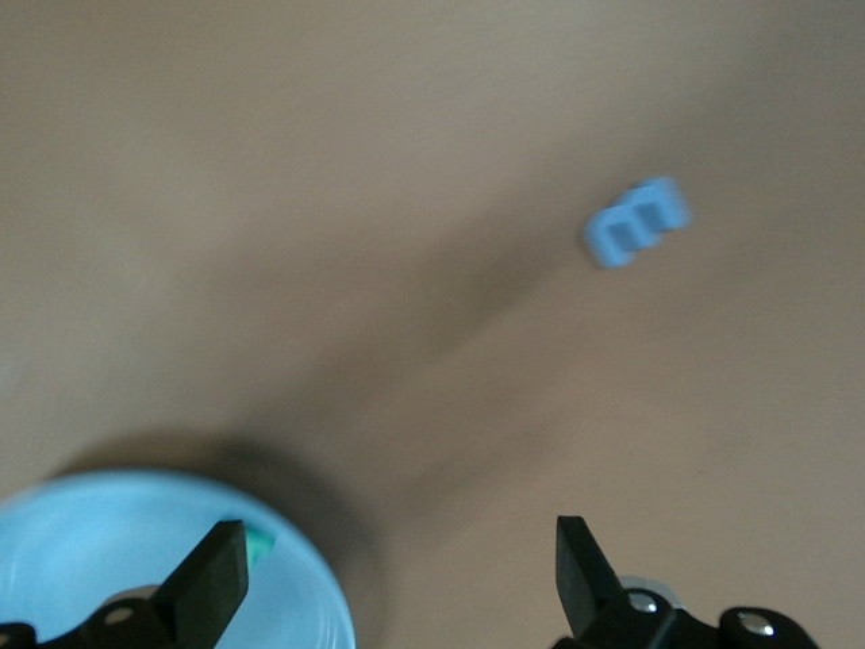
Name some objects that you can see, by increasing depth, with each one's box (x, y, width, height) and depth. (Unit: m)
blue plastic letter: [584, 177, 107, 92], 0.216 m
blue bowl: [0, 471, 355, 178], 0.254 m

